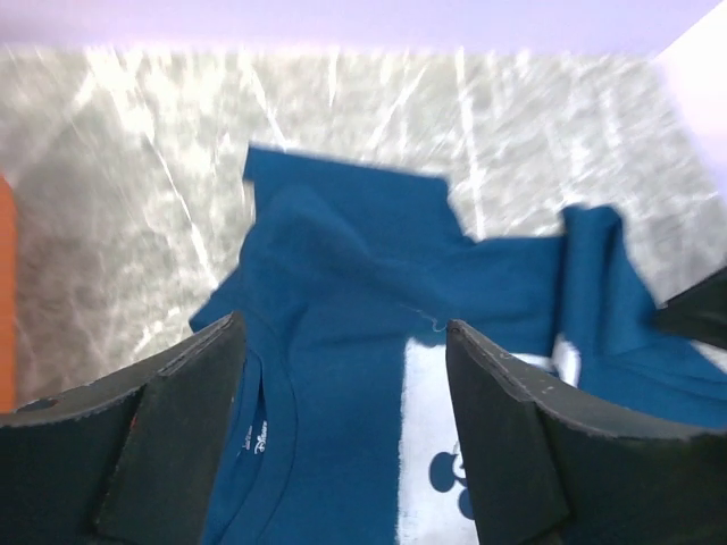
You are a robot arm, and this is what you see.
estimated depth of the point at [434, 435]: 35.1 cm
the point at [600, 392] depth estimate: 41.5 cm
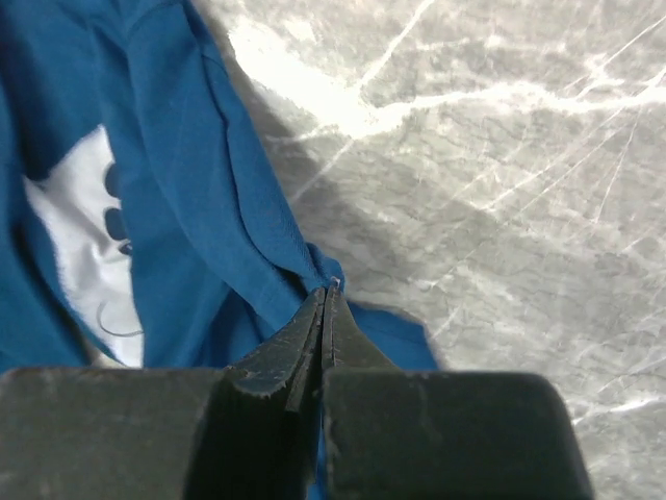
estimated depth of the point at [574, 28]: 21.7 cm
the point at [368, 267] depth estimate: 25.9 cm
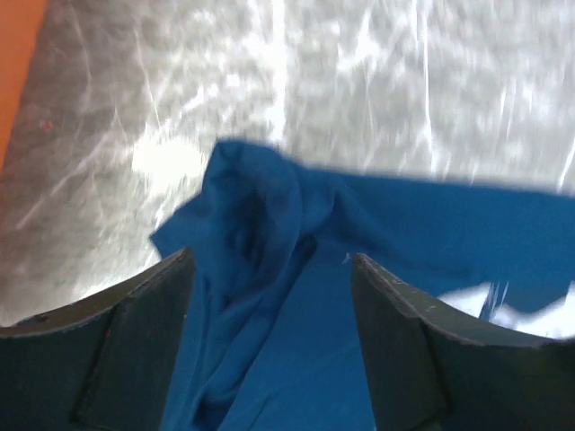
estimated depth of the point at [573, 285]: 29.3 cm
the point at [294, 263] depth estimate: 24.2 cm
